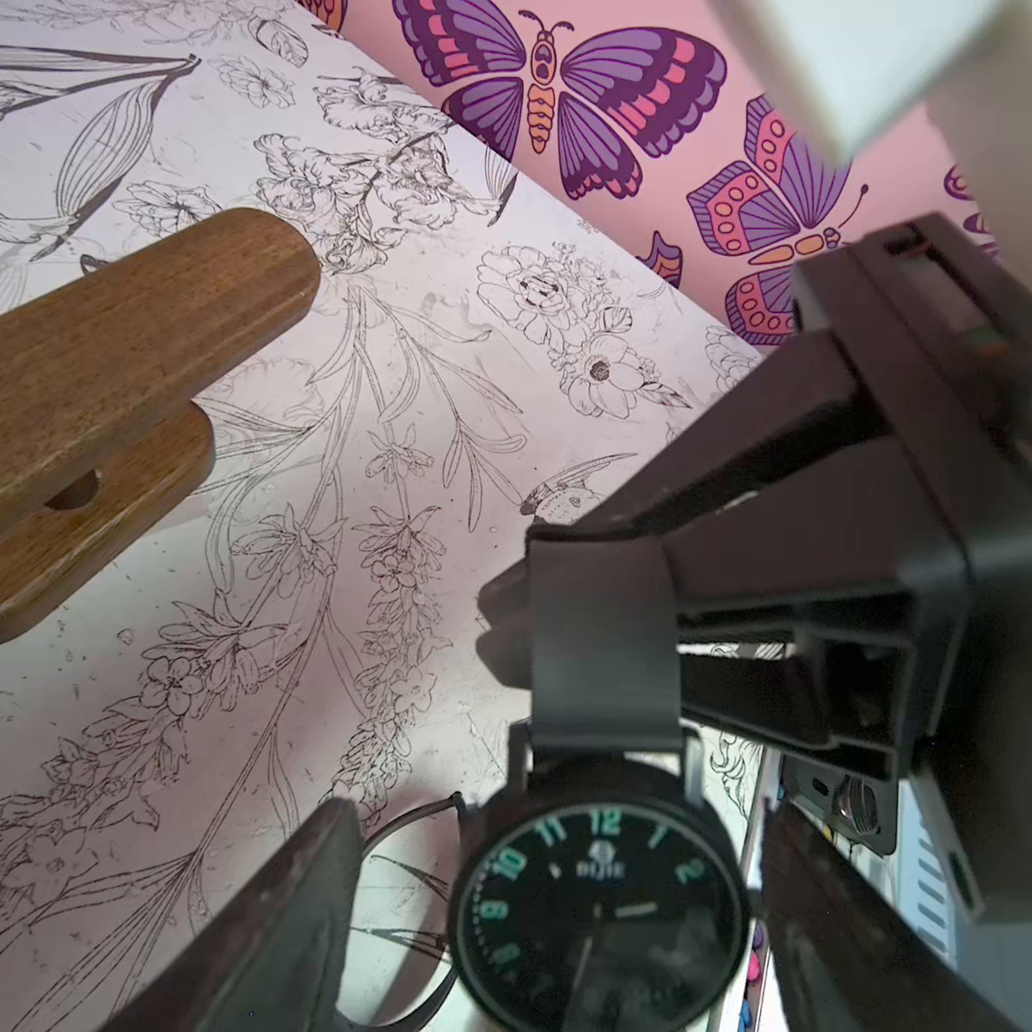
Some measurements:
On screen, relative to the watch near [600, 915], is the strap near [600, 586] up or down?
up
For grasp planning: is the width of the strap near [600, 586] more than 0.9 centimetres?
yes
